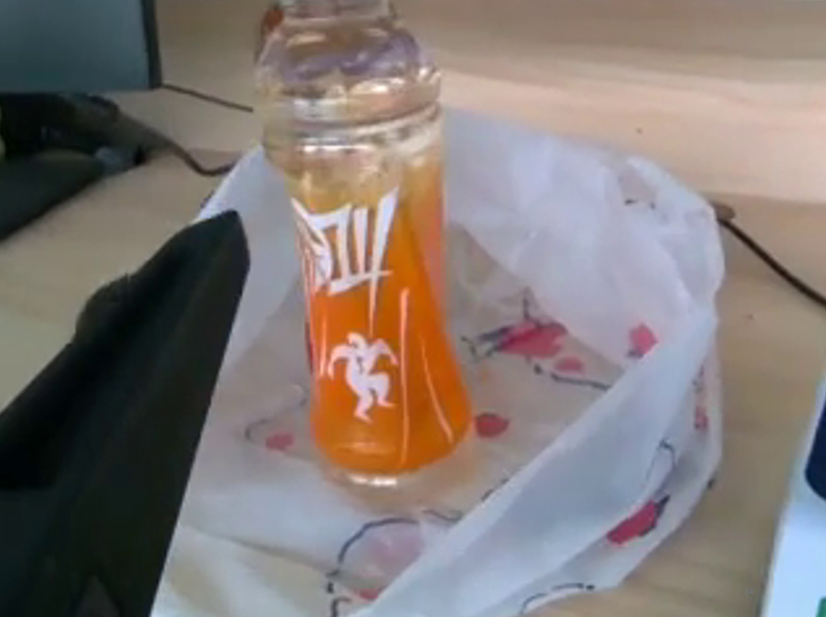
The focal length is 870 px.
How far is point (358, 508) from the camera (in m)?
0.340
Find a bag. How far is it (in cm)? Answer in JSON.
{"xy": [324, 571], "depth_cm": 31.4}
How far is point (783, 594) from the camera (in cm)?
26.7
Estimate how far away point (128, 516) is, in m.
0.083
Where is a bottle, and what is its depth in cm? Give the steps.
Pixel: (347, 74)
Opposite edges: (287, 186), (442, 168)
Size in the image = √((442 − 287)² + (186 − 168)²) = 156 px
True size ≈ 5.5 cm
Distance from the camera = focal length × true size / size in the image = 870 × 5.5 / 156 = 30.7 cm
